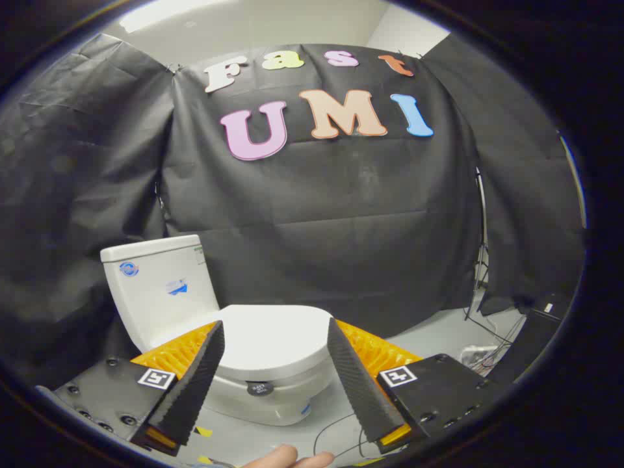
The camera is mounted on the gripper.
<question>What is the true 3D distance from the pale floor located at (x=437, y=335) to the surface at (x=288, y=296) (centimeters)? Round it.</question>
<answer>80 centimeters</answer>
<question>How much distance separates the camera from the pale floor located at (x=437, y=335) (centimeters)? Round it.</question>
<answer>82 centimeters</answer>
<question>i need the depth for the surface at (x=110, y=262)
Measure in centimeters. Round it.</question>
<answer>34 centimeters</answer>
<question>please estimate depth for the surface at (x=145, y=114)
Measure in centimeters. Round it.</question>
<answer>62 centimeters</answer>
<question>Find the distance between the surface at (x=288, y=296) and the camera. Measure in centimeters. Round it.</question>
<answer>86 centimeters</answer>
